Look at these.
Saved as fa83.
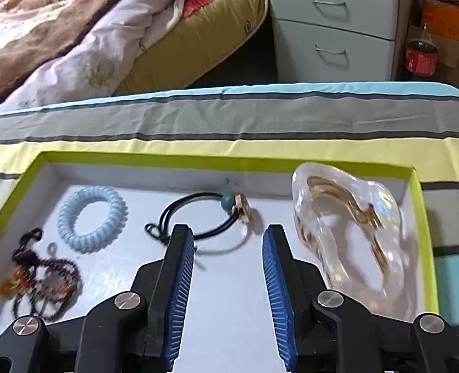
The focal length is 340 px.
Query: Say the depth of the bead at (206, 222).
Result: 22 centimetres.
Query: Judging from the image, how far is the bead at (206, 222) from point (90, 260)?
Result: 8 centimetres.
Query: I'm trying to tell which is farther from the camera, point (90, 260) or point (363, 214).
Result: Point (90, 260).
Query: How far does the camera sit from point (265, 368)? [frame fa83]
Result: 16 centimetres.
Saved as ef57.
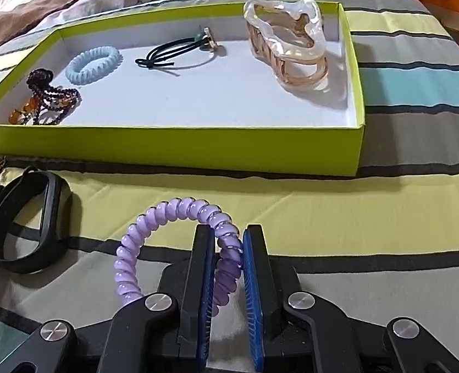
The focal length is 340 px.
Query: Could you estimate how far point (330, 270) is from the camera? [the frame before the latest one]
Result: 15 centimetres.
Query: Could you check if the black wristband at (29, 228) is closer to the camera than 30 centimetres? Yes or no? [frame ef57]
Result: Yes.
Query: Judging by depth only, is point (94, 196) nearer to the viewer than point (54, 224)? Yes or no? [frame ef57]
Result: No.
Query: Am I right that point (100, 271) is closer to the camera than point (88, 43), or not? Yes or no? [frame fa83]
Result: Yes.
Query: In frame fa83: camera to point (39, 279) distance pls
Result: 19 centimetres.
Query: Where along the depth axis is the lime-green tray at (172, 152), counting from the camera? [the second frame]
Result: 17 centimetres.
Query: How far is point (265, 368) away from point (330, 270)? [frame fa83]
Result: 6 centimetres.
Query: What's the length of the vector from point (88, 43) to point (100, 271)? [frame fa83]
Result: 52 centimetres.
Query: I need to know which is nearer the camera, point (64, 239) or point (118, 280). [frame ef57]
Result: Point (118, 280).
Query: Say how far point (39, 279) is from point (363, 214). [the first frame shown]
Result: 20 centimetres.
